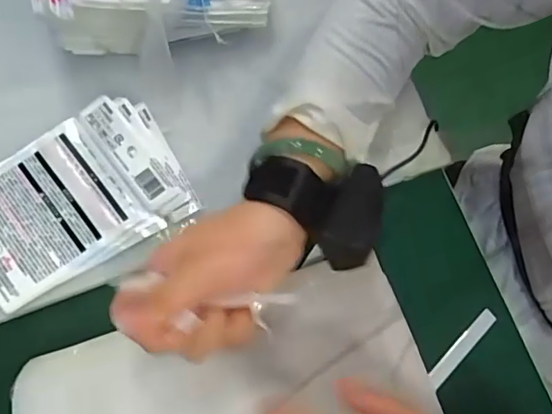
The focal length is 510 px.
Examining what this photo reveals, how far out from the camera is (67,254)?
36.5cm

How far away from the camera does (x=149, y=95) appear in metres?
0.40

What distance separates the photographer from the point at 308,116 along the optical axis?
327mm

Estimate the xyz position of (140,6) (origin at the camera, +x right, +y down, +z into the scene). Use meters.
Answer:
(-0.095, -0.141, 0.361)

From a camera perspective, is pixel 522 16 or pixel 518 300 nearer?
pixel 522 16

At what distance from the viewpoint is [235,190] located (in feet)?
1.26

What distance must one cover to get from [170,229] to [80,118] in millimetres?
110

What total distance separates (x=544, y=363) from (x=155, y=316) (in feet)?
1.09

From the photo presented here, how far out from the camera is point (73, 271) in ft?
1.19

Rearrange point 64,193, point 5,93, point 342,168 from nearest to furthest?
point 342,168 → point 64,193 → point 5,93

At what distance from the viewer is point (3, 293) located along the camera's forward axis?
1.155 ft

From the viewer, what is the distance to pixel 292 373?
347 mm

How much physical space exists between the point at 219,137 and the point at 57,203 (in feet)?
0.42

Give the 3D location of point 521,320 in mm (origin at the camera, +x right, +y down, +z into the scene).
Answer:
(209, 97, 424)

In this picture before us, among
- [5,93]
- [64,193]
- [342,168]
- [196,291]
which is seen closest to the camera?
[196,291]

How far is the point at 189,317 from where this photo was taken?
0.28 metres

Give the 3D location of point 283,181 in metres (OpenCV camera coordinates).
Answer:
(0.005, -0.016, 0.315)

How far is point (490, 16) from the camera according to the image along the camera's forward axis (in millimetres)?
345

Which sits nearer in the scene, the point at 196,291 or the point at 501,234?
the point at 196,291

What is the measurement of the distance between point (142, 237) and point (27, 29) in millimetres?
199

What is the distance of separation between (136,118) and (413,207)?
22.6cm

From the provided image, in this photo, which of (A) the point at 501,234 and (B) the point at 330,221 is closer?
(B) the point at 330,221

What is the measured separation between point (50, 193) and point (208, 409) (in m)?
0.19
